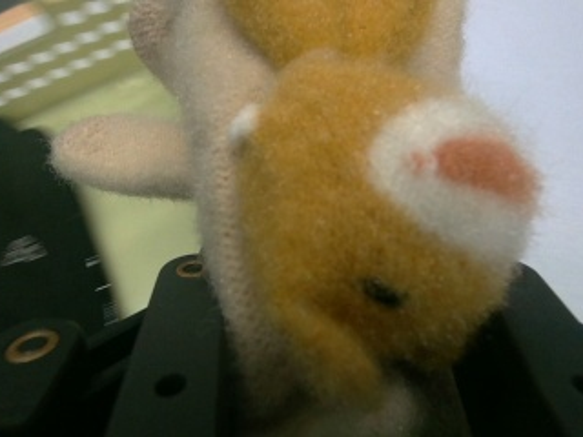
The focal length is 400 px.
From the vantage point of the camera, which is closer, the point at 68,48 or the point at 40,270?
the point at 40,270

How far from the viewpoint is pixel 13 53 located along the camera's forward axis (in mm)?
230

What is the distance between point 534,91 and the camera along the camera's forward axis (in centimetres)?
25.0

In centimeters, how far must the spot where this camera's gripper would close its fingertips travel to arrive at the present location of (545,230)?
18.2

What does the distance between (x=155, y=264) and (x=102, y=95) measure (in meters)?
0.122

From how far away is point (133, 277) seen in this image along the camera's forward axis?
9.25 inches

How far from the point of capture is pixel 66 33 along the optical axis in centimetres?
23.1

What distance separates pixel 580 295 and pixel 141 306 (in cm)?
25.2

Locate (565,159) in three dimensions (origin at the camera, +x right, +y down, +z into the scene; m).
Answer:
(0.170, -0.037, 0.239)

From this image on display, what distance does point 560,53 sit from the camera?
0.835ft

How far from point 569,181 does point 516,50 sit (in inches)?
3.69

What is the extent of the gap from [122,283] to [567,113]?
29.4cm

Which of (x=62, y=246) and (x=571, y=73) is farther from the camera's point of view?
(x=571, y=73)

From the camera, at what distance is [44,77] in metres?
0.248

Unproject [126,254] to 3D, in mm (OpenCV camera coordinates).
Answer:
(-99, 21, 239)

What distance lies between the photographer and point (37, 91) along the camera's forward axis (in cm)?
25.4

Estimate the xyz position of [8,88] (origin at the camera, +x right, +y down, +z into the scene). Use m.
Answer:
(-0.174, -0.080, 0.246)

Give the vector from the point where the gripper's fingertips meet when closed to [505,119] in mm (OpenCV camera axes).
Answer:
(123, -65, 135)

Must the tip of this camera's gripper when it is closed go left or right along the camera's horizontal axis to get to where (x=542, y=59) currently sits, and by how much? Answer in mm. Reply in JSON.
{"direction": "right", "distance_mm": 152}

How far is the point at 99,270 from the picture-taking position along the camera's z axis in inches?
9.08

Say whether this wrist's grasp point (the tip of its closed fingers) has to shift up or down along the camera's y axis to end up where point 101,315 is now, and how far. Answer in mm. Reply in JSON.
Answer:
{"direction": "down", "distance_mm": 52}

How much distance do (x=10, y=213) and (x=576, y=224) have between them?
1.071ft

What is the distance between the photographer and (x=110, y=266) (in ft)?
0.773

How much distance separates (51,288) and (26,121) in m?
0.122

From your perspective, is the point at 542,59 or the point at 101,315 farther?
the point at 542,59
